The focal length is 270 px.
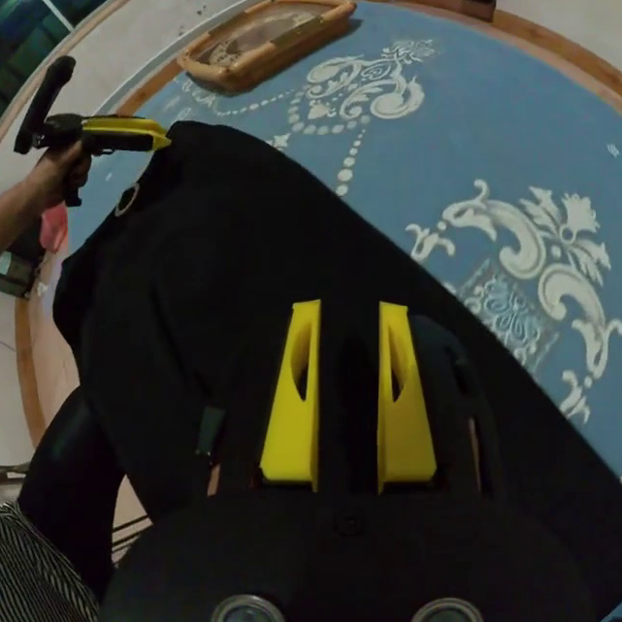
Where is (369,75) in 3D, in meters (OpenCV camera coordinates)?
(0.082, -0.400, 0.350)

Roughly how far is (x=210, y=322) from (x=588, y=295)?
1.408 ft

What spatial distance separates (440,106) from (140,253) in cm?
49.2

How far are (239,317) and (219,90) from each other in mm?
531

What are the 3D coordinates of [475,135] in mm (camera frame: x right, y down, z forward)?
(209, -236, 270)

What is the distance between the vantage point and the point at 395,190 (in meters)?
0.291

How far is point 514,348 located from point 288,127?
430 millimetres

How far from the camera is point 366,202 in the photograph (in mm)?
299

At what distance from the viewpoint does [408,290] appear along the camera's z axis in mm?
250

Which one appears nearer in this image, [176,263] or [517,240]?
[517,240]

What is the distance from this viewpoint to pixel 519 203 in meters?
0.237

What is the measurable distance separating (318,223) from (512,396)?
267mm

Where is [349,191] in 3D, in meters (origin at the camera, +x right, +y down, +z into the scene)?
(0.044, -0.145, 0.309)

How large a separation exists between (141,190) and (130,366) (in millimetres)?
305

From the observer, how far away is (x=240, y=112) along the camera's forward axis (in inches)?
16.54

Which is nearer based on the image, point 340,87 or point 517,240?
point 517,240

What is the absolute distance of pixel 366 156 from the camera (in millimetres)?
313

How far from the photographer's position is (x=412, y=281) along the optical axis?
0.250 metres

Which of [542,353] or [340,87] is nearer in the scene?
[542,353]

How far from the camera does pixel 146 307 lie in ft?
1.122

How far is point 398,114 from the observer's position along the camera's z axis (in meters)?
0.314
